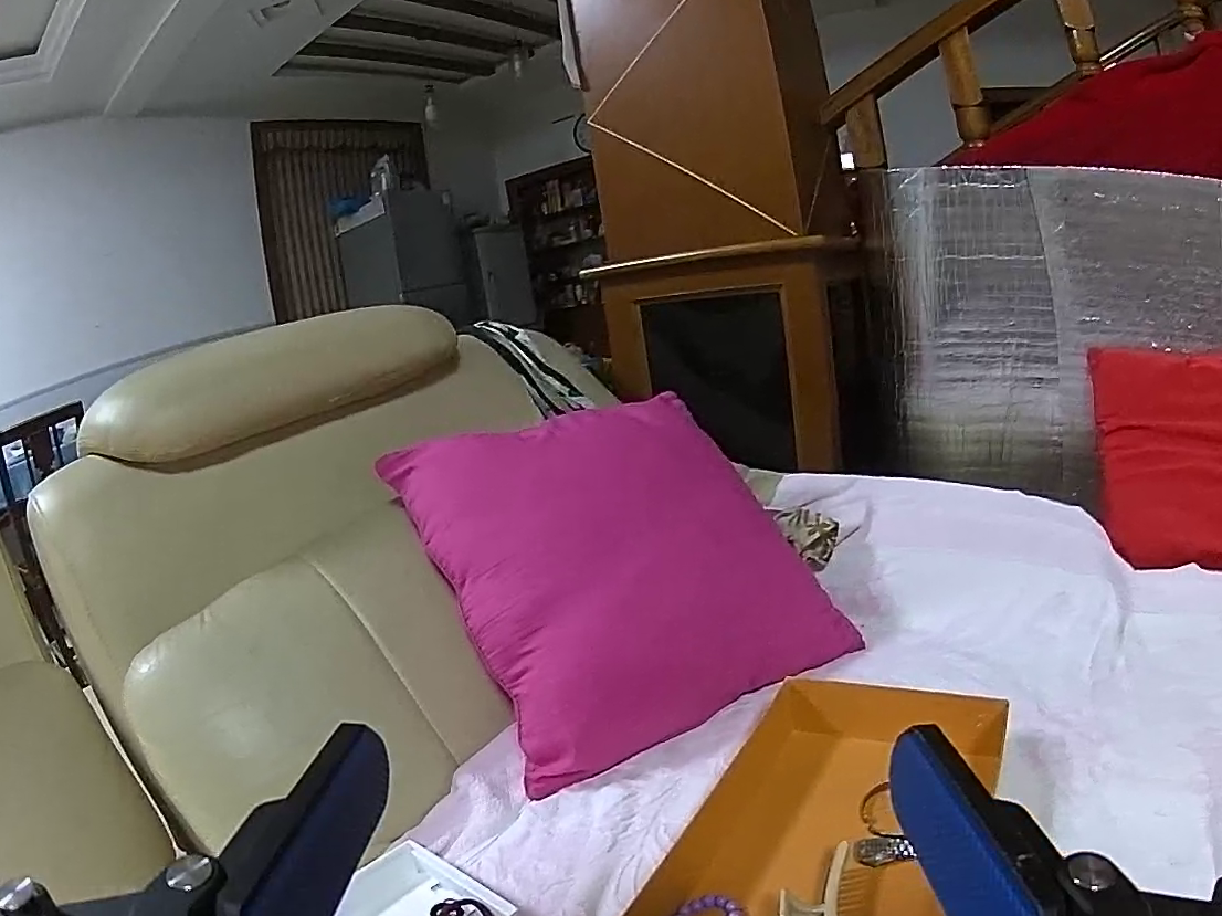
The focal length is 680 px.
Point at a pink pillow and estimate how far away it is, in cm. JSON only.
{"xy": [624, 582], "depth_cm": 62.0}
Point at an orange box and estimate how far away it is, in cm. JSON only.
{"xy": [785, 802], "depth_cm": 51.9}
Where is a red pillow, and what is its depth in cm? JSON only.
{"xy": [1196, 439], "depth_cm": 80.5}
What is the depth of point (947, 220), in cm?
101.4
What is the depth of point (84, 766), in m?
0.48
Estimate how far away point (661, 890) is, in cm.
41.6
